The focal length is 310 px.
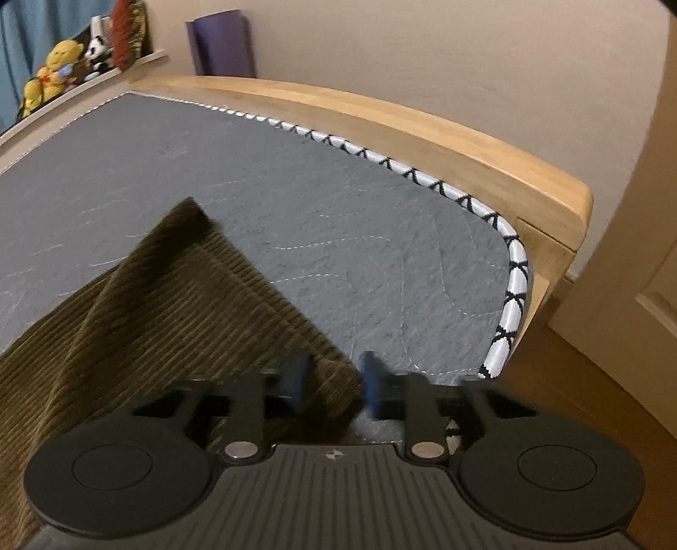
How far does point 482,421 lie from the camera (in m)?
0.065

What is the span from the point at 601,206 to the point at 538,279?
54.1 cm

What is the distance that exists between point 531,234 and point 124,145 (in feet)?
2.092

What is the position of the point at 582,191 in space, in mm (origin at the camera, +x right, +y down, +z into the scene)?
(192, -75, 189)

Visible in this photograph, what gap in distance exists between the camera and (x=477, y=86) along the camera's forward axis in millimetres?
547

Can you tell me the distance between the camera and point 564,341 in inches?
31.71

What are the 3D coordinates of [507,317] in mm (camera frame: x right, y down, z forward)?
(101, 19, 171)

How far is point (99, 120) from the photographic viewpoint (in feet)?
2.246

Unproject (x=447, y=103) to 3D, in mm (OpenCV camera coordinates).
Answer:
(252, -425, 621)

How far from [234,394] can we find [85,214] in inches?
14.98

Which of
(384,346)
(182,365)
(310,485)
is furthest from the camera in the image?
(384,346)

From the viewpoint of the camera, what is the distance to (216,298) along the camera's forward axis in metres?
0.188

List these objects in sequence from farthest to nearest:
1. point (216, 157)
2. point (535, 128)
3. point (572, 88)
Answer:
point (535, 128) → point (572, 88) → point (216, 157)

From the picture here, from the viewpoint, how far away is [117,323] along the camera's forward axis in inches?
6.08

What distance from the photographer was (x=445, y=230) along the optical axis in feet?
0.763

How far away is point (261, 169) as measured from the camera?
313 mm

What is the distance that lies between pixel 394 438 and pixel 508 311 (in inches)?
4.18

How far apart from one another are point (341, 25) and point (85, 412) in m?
0.933

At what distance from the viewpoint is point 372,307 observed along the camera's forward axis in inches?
7.53

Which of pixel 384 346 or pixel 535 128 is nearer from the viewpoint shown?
pixel 384 346

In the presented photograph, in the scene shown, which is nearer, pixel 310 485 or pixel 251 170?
pixel 310 485

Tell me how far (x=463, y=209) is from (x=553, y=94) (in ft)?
1.656

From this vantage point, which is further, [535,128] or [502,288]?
[535,128]
